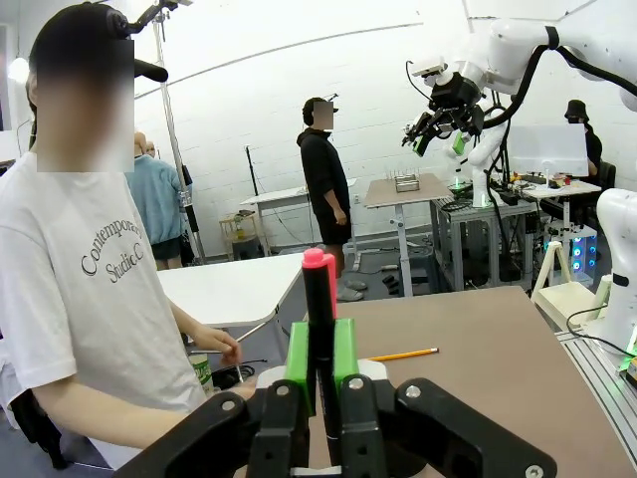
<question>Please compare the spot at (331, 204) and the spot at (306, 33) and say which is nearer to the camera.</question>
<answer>The spot at (331, 204)</answer>
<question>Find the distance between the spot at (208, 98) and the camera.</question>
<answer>13.8 feet</answer>
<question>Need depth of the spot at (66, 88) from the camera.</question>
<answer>1.2 feet</answer>
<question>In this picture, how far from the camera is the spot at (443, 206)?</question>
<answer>8.2 feet</answer>
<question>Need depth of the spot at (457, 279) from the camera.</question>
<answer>7.9 feet</answer>
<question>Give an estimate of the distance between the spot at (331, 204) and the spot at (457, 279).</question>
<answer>3.4 feet</answer>
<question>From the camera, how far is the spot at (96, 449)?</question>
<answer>5.2 feet</answer>
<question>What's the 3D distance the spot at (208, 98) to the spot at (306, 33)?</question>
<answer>4.8 feet</answer>
